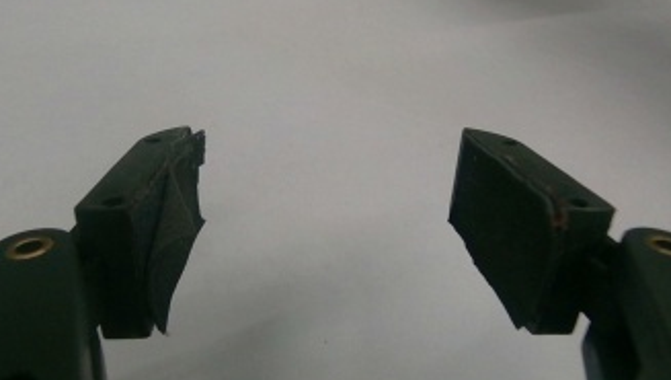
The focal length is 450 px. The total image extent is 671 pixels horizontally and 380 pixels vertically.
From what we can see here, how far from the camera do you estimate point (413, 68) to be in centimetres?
23.4

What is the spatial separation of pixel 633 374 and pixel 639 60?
0.30 metres

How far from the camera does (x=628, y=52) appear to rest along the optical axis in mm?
303

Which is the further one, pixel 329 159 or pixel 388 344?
pixel 329 159

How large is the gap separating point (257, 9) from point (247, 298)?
6.64 inches

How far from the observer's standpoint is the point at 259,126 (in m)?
0.18

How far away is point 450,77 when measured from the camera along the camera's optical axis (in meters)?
0.24

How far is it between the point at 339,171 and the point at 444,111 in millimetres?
71

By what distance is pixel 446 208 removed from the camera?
17.6 centimetres

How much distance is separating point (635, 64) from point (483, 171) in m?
0.26

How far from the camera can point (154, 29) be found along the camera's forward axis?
20.7 centimetres

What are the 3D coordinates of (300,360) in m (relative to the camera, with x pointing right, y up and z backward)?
(-0.010, -0.048, -0.125)

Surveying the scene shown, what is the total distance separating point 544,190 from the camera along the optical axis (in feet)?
0.27

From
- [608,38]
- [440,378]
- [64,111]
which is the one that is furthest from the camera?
[608,38]

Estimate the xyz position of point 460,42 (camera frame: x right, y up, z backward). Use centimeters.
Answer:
(7.2, 8.6, -26.3)

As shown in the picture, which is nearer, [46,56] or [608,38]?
[46,56]

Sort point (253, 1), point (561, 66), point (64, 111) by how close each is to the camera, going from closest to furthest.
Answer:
point (64, 111) → point (253, 1) → point (561, 66)

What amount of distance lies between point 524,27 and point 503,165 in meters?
0.24

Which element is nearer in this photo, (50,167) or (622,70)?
(50,167)

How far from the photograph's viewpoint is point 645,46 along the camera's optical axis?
316mm

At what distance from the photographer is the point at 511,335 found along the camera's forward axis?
0.480ft

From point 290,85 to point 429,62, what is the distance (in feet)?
0.27

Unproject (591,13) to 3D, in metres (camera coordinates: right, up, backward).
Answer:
(0.184, 0.127, -0.333)
